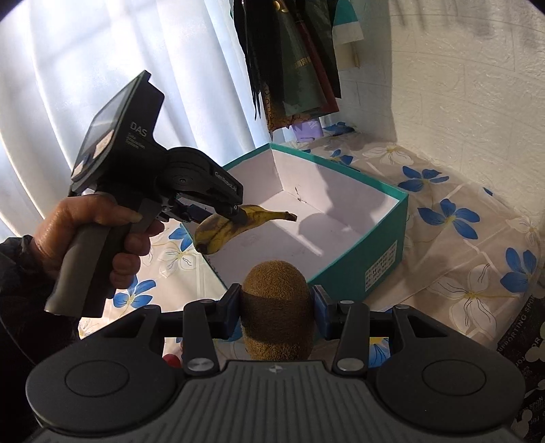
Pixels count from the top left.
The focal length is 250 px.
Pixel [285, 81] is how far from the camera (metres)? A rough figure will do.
0.40 metres
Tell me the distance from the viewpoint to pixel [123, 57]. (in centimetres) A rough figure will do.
42 centimetres
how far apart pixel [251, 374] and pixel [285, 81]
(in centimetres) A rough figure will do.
46 centimetres
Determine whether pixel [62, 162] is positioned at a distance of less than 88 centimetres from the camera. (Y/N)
Y
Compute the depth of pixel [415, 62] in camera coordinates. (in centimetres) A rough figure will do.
35 centimetres
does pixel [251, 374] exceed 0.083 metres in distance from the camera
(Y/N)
N
